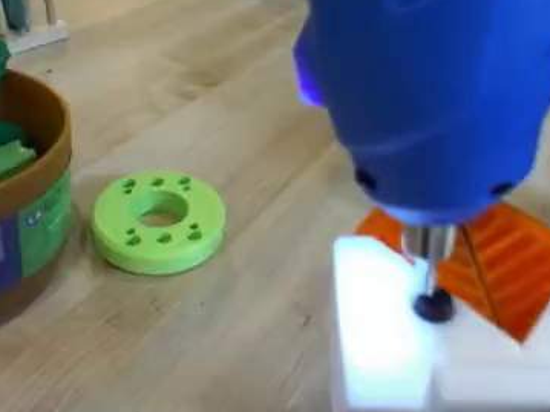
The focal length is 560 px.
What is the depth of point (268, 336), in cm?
33.3
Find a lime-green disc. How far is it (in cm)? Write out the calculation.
Position in the image: (157, 247)
Edge pixels: (92, 223), (224, 223)
Size in the image = 224 - 92 = 132 px
Real size ≈ 8.4 cm
Depth = focal length × real size / size in the image = 560 × 8.4 / 132 = 35.6 cm
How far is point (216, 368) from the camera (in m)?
0.311
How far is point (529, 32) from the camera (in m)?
0.111
